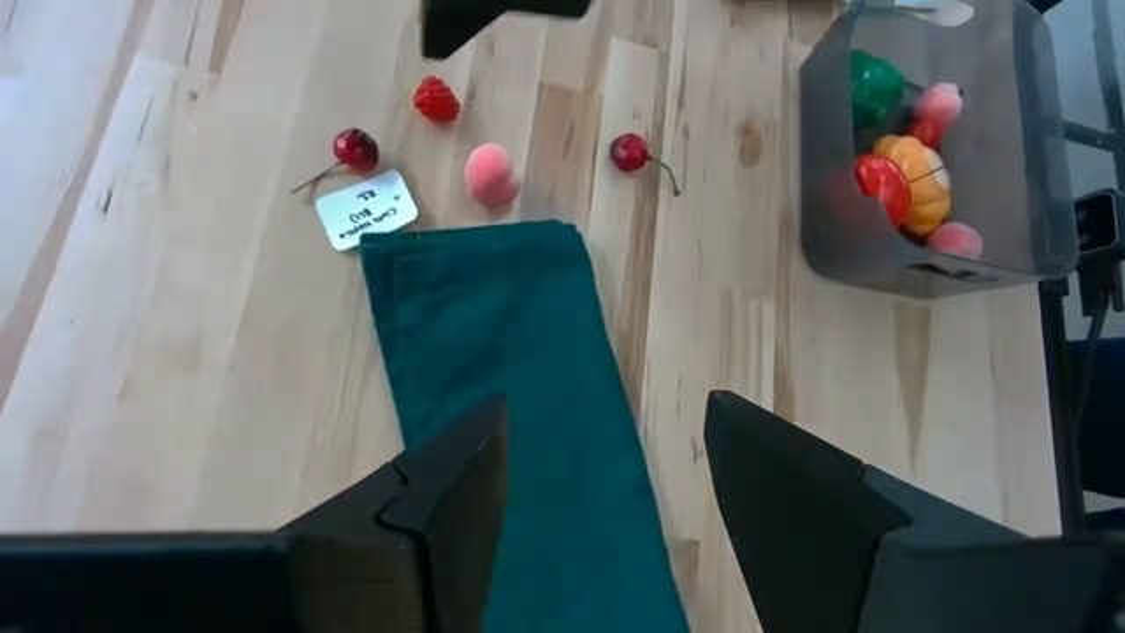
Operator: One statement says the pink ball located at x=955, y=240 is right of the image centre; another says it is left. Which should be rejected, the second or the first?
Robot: the second
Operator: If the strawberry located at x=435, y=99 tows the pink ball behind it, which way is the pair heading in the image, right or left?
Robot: left
